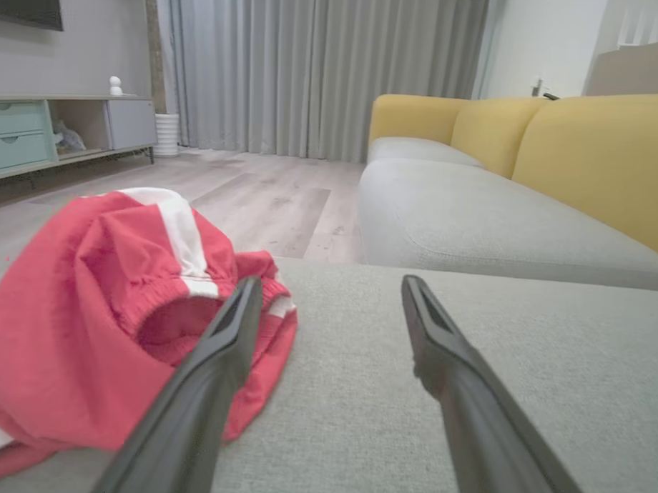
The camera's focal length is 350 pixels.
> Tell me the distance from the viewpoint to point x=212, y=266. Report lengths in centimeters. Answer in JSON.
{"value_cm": 22.5}
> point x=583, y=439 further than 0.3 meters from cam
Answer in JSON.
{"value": false}
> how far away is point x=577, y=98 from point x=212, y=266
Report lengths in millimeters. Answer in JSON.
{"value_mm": 1573}
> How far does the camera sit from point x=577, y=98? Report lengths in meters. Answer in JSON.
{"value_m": 1.294}
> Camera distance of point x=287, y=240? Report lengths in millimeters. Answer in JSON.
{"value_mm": 1518}
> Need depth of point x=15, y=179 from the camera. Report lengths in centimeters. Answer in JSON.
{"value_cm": 203.8}
